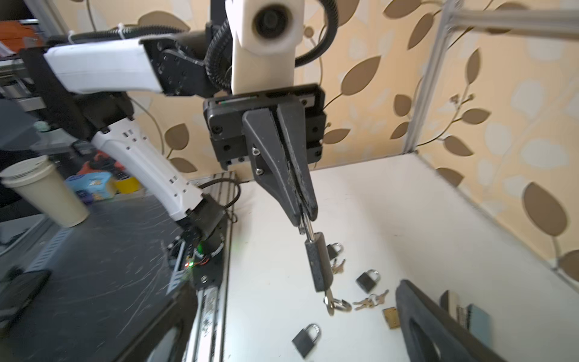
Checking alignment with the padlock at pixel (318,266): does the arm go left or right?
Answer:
Right for the padlock at pixel (318,266).
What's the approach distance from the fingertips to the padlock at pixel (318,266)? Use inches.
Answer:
Close to 1.0 in.
